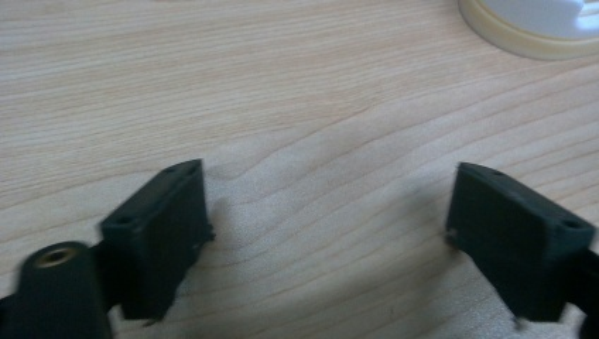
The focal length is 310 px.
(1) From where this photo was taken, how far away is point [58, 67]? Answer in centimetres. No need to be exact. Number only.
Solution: 13
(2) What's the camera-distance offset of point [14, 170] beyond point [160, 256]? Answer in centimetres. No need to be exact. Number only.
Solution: 4
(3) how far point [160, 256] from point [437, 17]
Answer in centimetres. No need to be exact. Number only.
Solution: 16
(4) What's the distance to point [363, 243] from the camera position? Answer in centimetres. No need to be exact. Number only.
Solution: 10
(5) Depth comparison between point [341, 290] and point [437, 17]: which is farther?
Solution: point [437, 17]
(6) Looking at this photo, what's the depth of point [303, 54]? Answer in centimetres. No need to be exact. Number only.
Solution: 14
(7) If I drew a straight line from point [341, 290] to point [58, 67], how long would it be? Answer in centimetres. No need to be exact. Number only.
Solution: 15
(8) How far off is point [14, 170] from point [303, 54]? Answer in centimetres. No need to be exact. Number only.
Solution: 12
